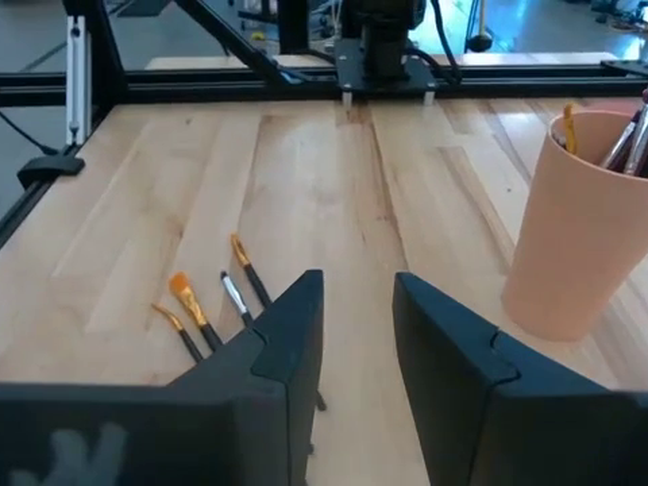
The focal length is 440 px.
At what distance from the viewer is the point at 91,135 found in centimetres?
51.4

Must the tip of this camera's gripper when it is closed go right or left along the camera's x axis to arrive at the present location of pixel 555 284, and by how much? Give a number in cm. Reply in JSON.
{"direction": "right", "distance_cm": 12.7}

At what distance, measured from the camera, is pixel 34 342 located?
0.951 feet

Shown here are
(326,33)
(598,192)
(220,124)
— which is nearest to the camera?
(598,192)

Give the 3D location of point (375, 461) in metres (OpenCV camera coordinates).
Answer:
(0.028, 0.115, 0.230)

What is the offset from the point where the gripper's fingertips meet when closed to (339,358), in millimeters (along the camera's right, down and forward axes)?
(-1, 55, 169)

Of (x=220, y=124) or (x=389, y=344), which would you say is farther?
(x=220, y=124)

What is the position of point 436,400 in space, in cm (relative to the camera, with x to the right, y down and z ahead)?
(2.0, 2.8, 7.7)

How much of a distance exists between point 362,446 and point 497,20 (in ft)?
14.003

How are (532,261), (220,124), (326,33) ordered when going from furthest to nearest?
1. (326,33)
2. (220,124)
3. (532,261)

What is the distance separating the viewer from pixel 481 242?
363 mm

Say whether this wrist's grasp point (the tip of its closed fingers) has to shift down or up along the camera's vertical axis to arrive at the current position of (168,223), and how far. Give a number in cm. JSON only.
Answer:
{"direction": "up", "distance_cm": 3.6}

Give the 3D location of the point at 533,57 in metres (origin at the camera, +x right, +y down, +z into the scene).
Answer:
(0.330, -0.292, 0.684)

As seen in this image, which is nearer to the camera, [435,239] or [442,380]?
[442,380]

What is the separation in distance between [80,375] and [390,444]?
19.2cm

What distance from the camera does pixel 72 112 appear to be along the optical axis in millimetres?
502

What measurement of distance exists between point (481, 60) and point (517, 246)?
0.495 meters

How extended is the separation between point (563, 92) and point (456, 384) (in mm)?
637

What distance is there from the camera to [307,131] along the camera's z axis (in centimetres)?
51.6

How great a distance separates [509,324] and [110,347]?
0.880 feet

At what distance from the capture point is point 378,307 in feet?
1.019

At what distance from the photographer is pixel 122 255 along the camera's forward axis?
354 mm

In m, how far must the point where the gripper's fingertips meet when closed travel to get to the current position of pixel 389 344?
0.186

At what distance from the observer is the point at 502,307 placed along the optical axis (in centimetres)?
31.0

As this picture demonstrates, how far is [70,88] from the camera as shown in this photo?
1.653 ft

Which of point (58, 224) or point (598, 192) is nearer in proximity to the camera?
point (598, 192)

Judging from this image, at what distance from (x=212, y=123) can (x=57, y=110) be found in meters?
0.227
